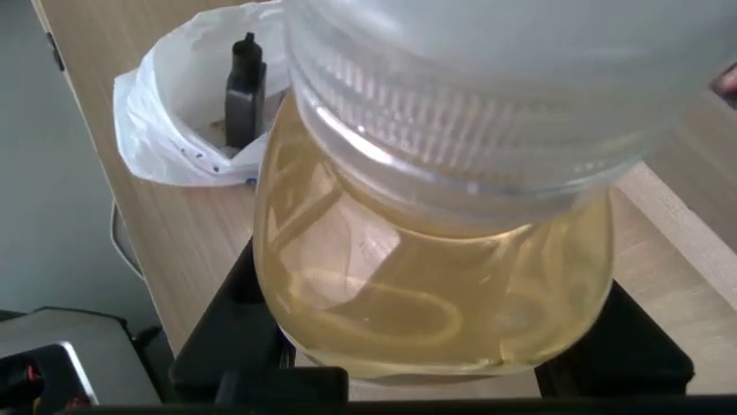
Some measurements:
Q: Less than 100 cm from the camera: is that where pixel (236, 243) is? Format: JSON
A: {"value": true}
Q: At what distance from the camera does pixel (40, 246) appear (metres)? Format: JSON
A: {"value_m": 0.975}
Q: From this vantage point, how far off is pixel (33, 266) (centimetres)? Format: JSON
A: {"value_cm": 95.9}
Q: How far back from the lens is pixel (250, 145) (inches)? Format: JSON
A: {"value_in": 15.8}
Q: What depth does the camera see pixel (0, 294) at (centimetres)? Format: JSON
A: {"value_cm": 92.3}
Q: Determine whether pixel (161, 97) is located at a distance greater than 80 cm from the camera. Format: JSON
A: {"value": false}
